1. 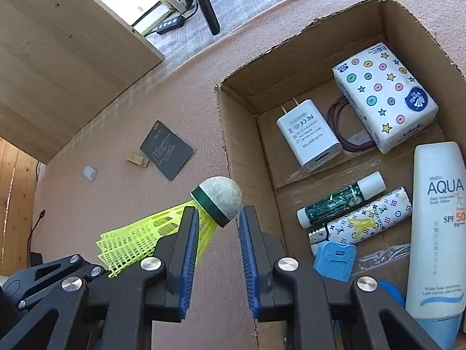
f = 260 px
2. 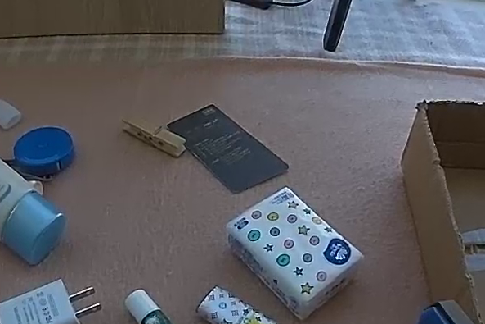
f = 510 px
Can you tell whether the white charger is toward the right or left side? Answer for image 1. right
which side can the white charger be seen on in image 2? left
